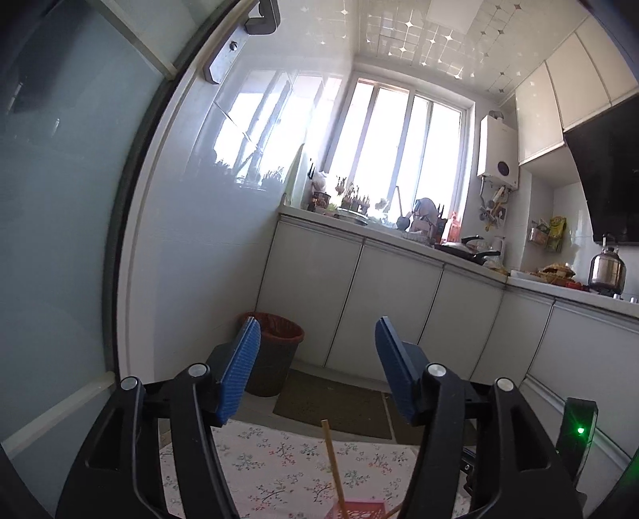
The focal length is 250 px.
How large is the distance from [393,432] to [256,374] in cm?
63.2

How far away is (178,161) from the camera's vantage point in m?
0.24

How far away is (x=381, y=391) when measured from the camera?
1141 mm

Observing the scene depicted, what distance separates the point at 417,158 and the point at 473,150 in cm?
47.9

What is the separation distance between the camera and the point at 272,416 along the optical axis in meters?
0.78

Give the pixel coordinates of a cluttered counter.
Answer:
(439, 240)

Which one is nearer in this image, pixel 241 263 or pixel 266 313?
pixel 241 263

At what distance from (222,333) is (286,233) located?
529 millimetres

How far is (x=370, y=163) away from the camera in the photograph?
1725 millimetres

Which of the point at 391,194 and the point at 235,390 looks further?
the point at 391,194

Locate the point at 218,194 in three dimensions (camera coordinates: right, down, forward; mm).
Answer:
(-254, -169, 567)

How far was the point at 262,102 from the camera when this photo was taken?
59.8 cm

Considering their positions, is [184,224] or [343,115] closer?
[184,224]

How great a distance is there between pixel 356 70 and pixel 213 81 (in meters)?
2.10

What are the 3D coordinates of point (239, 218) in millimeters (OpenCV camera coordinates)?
(-249, -133, 727)

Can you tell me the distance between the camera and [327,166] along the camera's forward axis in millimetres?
1746

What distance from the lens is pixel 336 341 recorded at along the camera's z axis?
3.680 feet

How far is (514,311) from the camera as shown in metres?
0.89
